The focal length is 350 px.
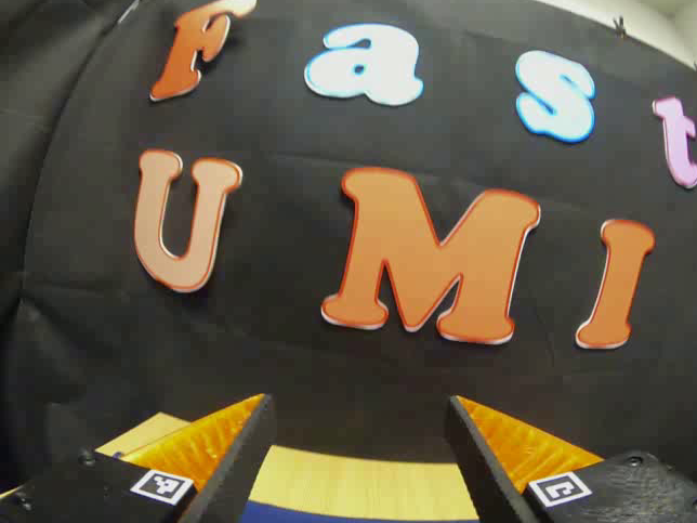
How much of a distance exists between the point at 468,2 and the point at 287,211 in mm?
719

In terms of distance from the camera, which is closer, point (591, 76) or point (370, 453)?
point (591, 76)

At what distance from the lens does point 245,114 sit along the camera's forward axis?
25.55 inches

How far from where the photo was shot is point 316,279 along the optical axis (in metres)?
0.686

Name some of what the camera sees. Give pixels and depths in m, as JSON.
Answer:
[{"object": "black cloth wall", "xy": [364, 354], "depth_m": 0.697}]

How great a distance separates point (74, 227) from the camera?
665 mm

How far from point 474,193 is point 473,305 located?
24.8 cm

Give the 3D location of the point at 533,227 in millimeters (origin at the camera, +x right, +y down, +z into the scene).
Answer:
(354, -71, 594)

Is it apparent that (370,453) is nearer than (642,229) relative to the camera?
No

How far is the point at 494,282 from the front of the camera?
2.051 feet

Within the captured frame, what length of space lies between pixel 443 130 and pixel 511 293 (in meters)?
0.393

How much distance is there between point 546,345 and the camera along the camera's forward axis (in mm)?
605

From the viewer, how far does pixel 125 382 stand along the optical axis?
28.38 inches

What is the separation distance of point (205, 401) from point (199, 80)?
86.9cm

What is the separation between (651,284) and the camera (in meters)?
0.539

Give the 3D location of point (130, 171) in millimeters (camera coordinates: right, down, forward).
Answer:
(-531, -241, 693)

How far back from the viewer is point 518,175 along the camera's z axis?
595 mm
